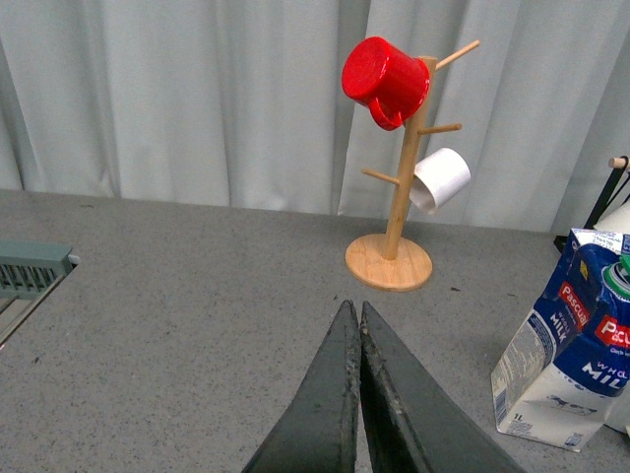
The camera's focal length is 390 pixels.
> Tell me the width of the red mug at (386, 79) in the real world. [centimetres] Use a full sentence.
To fit around the red mug at (386, 79), the fingers should spread 9.2 cm.
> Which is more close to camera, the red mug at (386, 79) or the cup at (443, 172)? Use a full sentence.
Looking at the red mug at (386, 79) and the cup at (443, 172), what sits nearer the lens is the red mug.
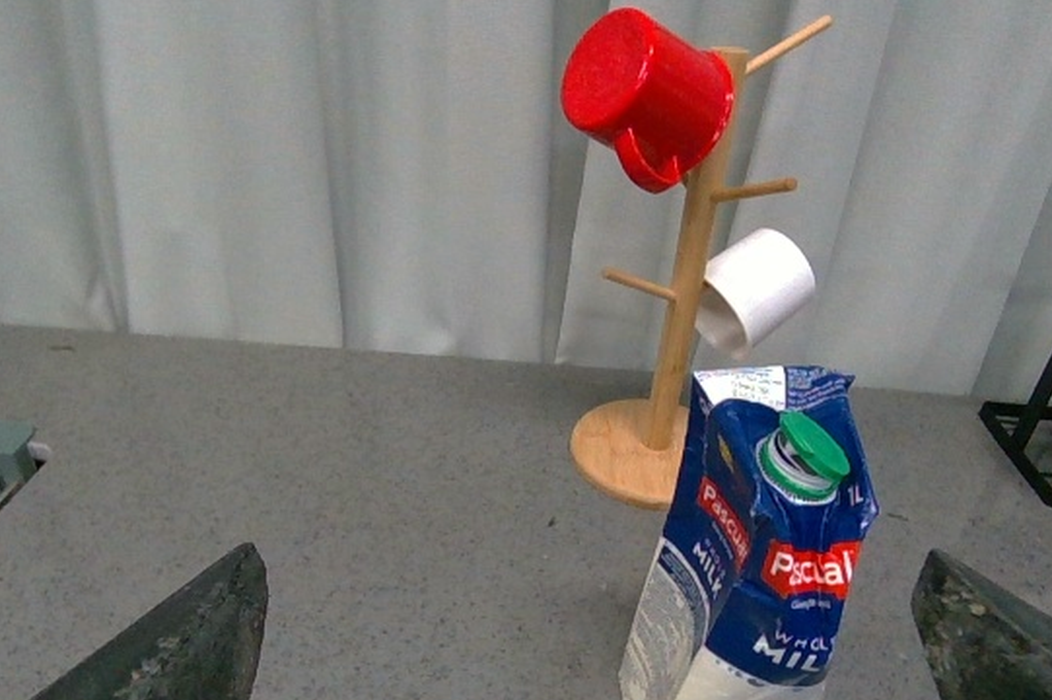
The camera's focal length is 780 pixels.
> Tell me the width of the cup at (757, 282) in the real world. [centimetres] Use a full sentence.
To fit around the cup at (757, 282), the fingers should spread 6.2 cm.
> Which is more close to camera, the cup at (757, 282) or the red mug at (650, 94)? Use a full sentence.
Looking at the cup at (757, 282) and the red mug at (650, 94), what sits nearer the lens is the red mug.
